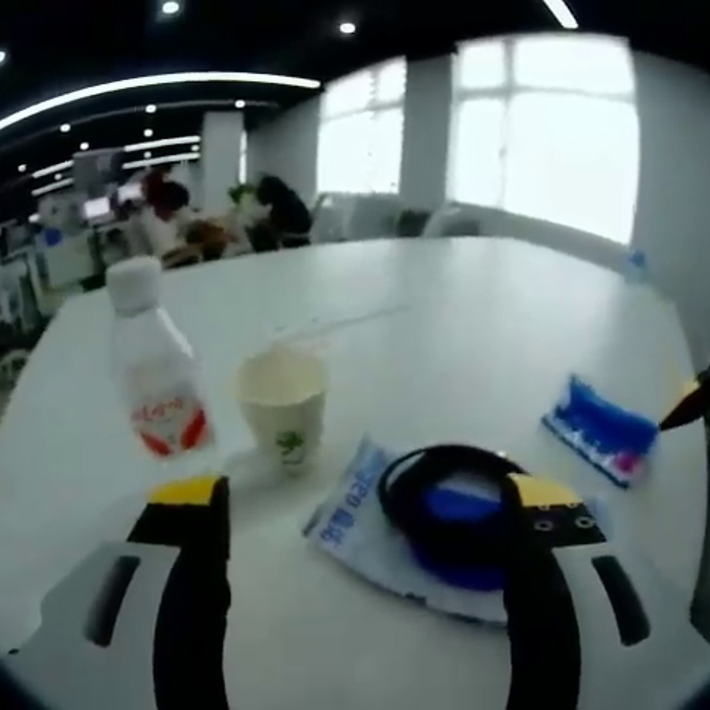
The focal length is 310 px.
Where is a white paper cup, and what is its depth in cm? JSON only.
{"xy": [283, 380], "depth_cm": 22.5}
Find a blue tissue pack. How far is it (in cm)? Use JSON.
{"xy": [611, 437], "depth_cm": 23.9}
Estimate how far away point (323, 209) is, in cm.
263.9
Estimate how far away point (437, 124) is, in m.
2.366
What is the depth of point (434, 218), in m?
1.356
